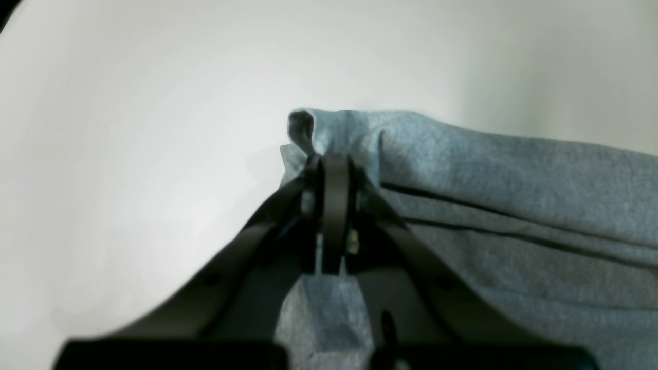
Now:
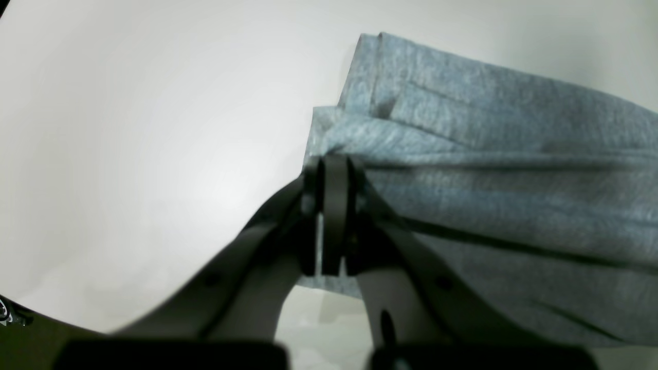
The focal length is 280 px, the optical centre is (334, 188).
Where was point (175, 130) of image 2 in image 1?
[120, 246]
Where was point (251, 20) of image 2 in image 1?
[210, 138]
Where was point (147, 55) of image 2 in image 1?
[98, 168]
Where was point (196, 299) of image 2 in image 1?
on the gripper
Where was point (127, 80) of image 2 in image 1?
[72, 193]
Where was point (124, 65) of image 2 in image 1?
[71, 177]
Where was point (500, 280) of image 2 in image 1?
out of view
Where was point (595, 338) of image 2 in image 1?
out of view
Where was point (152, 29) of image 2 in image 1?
[106, 142]
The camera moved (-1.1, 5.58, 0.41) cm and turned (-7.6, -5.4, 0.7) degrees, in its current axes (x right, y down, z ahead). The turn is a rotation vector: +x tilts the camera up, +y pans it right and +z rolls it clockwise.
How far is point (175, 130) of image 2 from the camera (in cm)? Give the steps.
In image 1: (120, 246)
Lens distortion: small
With the camera's turn undone = (120, 246) rotated by (7.6, 5.4, -0.7) degrees = (163, 208)
Disparity in y = 208 - 130 = 78 px
Pixels from centre = 208 - 188 = 20 px
Depth = (focal length * move down - pixels from centre * move ahead) / disparity = (280 * 5.58 - 20 * 0.41) / 78 = (1562.4 - 8.2) / 78 = 1554.2 / 78 = 19.9 cm
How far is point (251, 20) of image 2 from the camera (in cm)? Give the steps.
In image 1: (210, 138)
Lens distortion: small
With the camera's turn undone = (210, 138) rotated by (7.6, 5.4, -0.7) degrees = (236, 102)
Disparity in y = 102 - 20 = 82 px
Pixels from centre = 102 - 188 = -86 px
Depth = (focal length * move down - pixels from centre * move ahead) / disparity = (280 * 5.58 - (-86) * 0.41) / 82 = (1562.4 - (-35.26)) / 82 = 1597.66 / 82 = 19.5 cm
